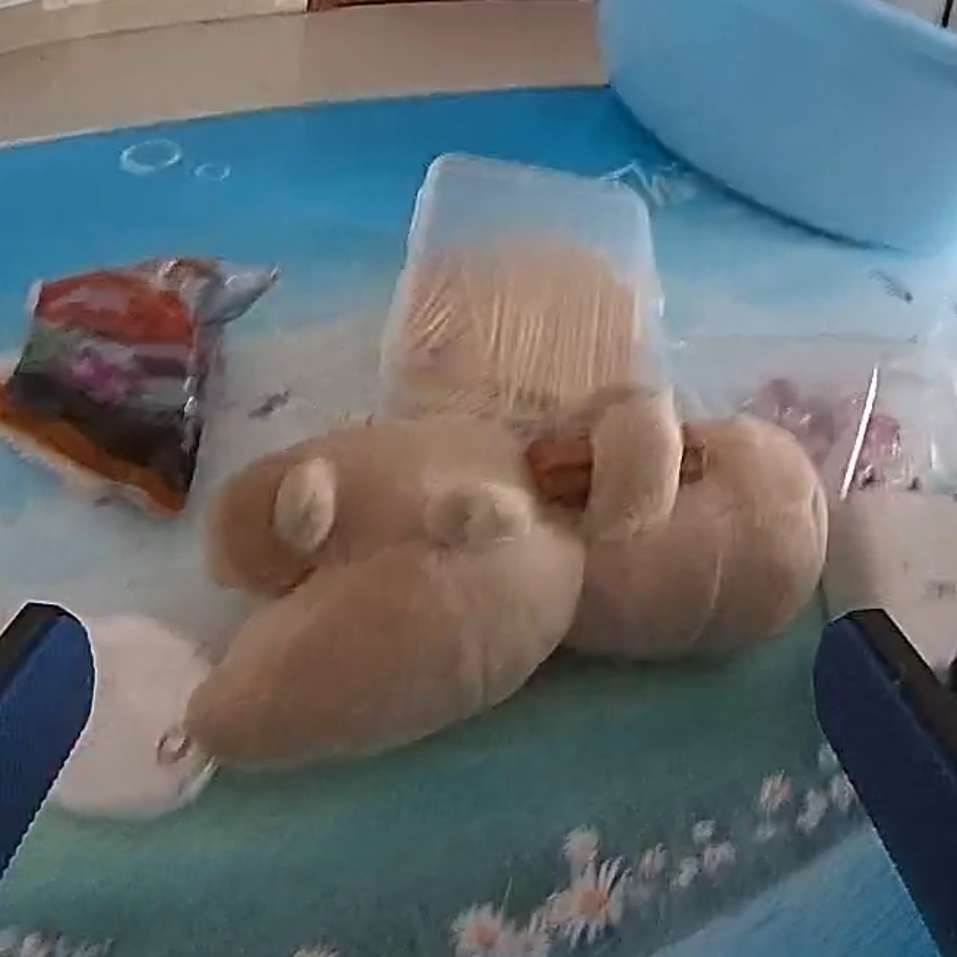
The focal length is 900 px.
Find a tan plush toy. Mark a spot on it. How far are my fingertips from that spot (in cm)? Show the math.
Where the fingertips would meet: pixel (449, 592), depth ≈ 13.1 cm
Tan plush toy: pixel (408, 558), depth ≈ 12.2 cm
Ahead = object depth - fingertip depth = 12.2 - 13.1 = -0.9 cm
Right of the fingertips ≈ -0.6 cm
Down from the fingertips ≈ -0.7 cm
Distance = √(ahead² + right² + down²) = √((-0.9)² + (-0.6)² + (-0.7)²) = 1.3 cm
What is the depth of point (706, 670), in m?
0.16
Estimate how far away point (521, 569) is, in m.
0.13
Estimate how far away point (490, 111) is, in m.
0.33
